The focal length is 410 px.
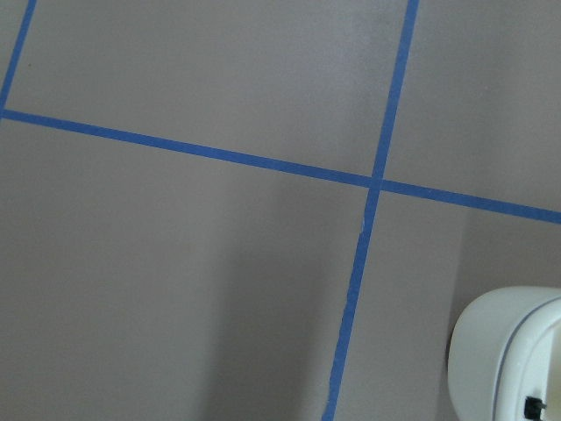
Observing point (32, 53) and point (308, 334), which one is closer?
point (308, 334)

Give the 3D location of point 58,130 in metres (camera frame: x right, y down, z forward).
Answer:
(-0.231, -0.082, 0.418)

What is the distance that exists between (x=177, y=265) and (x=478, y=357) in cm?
25.9

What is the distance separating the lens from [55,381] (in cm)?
38.5

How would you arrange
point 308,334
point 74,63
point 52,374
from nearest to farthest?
1. point 308,334
2. point 52,374
3. point 74,63

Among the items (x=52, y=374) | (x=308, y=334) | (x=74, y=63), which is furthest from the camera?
(x=74, y=63)

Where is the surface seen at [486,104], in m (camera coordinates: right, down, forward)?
(0.182, -0.093, 0.360)

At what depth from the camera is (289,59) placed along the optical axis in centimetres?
39.1

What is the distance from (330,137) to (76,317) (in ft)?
0.974

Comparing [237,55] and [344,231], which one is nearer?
[344,231]

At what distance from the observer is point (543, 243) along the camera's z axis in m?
0.339

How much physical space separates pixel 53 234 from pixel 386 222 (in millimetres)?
324

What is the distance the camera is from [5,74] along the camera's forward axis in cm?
43.7

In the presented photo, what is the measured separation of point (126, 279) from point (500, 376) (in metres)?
0.316

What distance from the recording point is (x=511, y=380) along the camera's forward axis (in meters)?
0.213

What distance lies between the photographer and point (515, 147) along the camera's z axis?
352 mm

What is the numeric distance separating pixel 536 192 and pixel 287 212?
0.215 metres

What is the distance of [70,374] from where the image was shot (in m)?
0.384

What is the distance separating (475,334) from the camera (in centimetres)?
27.5

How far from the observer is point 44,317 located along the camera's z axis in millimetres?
395

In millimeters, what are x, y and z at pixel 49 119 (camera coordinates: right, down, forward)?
(-242, -93, 422)

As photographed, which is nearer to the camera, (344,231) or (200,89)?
(344,231)

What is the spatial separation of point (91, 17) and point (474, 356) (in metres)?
0.474
